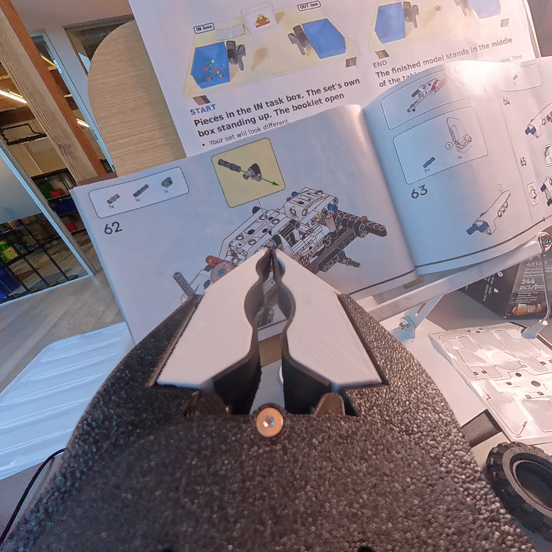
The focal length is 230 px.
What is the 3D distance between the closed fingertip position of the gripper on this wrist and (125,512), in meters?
0.128

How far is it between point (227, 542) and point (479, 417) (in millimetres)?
297

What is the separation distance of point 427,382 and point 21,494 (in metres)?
0.441

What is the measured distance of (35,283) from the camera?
3413 mm

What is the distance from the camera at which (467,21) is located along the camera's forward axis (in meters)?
0.174

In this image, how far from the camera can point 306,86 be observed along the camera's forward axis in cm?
15.7

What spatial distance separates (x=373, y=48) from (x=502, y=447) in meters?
0.321

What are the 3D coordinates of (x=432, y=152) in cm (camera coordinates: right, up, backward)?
(10.1, 8.0, -14.9)

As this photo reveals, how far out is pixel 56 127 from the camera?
5.213ft

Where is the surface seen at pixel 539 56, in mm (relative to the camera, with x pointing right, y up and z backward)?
(214, 178, -188)

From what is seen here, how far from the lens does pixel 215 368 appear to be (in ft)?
0.222

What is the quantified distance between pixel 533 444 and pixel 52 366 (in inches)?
50.63

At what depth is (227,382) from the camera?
0.217ft

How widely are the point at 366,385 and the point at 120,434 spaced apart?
0.203ft

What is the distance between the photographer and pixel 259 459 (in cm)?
4.6

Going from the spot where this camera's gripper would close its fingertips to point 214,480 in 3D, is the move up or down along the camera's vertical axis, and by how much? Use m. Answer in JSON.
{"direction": "down", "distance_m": 0.053}

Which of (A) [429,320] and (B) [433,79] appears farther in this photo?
(A) [429,320]

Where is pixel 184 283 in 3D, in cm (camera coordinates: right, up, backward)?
(-5.8, -0.5, -14.5)

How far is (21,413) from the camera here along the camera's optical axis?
2.352 feet

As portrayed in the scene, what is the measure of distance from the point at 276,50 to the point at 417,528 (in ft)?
0.740

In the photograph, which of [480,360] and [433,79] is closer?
[433,79]

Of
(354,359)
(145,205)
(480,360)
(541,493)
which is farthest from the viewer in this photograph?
(480,360)

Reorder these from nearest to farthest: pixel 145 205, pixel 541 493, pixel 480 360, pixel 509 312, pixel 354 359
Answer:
pixel 354 359
pixel 145 205
pixel 541 493
pixel 480 360
pixel 509 312

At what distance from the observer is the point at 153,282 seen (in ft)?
0.469

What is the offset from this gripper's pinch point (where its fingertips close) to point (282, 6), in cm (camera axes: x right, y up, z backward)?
(0.4, 16.7, -0.3)

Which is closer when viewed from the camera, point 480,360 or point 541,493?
point 541,493

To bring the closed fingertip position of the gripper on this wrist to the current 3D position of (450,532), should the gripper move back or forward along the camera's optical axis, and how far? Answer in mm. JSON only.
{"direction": "back", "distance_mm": 114}
